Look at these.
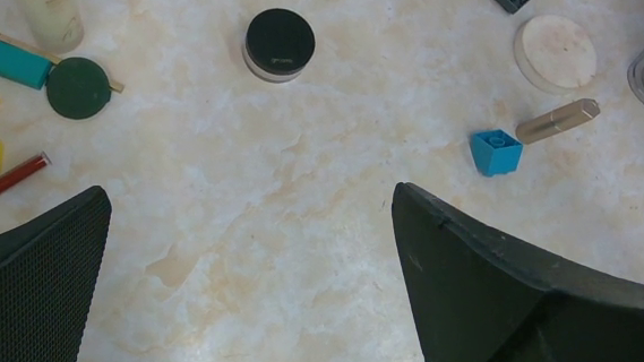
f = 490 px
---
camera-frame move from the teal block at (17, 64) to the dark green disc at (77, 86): 4.7 cm to the right, 1.7 cm down and 0.7 cm forward
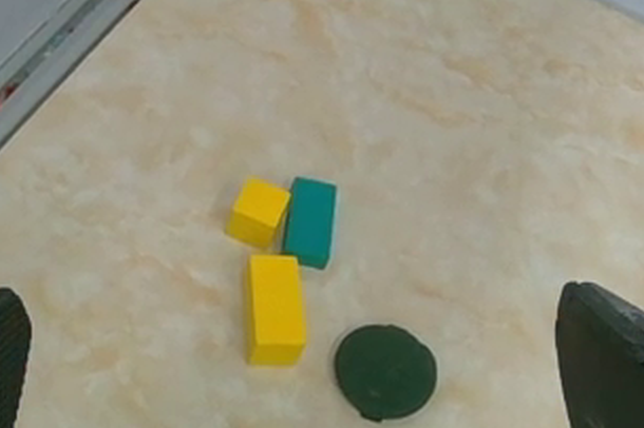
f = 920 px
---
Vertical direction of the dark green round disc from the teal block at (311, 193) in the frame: down
